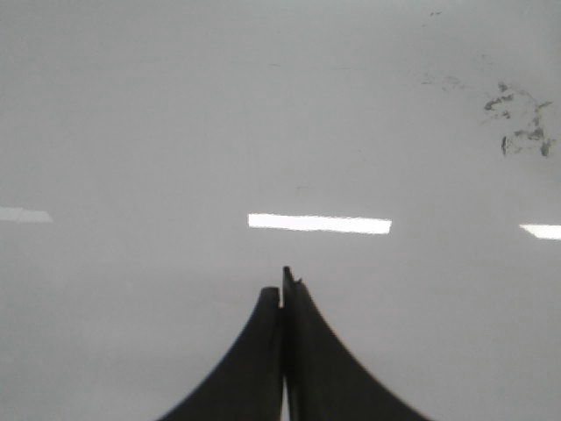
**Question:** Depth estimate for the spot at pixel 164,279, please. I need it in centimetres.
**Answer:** 32.9

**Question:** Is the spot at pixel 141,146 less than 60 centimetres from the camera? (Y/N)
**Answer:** Y

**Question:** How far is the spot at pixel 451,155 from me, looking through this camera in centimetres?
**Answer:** 33.5

